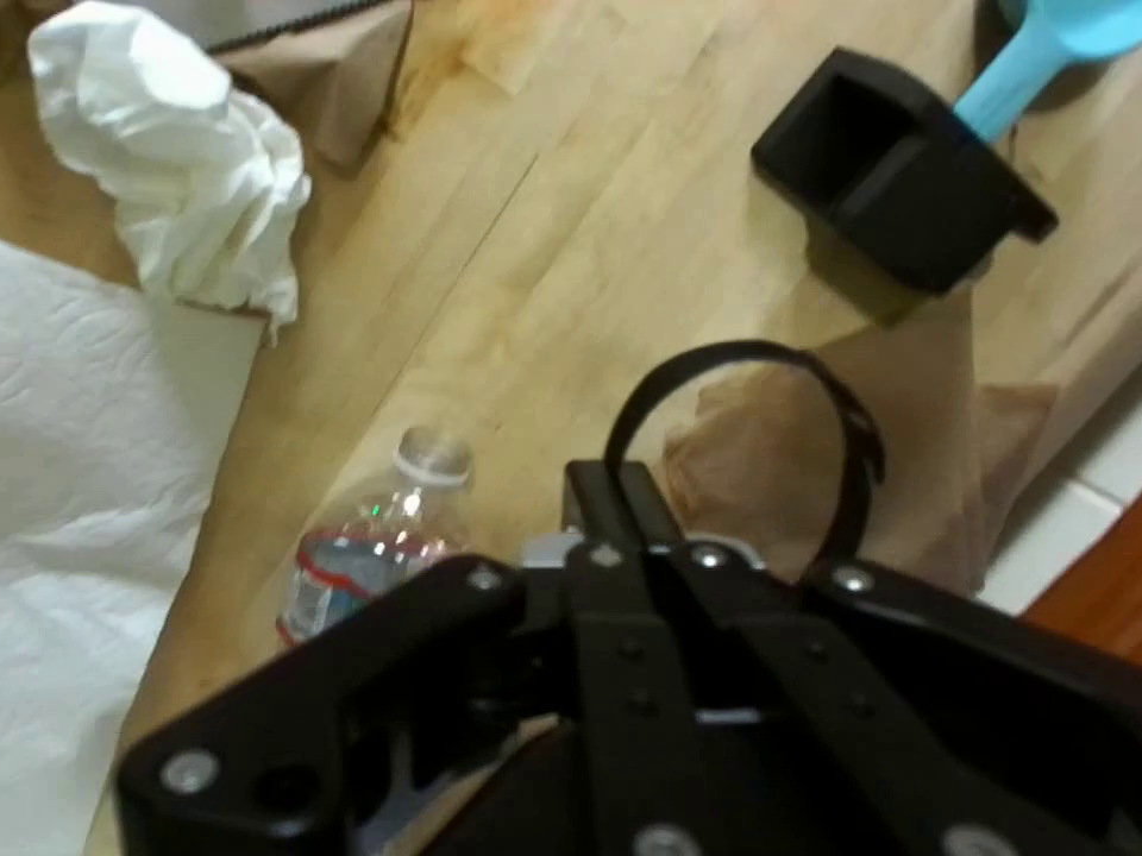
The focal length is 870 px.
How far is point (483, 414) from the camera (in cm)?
34.3
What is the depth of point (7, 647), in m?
0.332
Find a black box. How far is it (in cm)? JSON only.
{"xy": [915, 180], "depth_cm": 28.9}
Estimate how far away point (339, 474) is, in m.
0.340
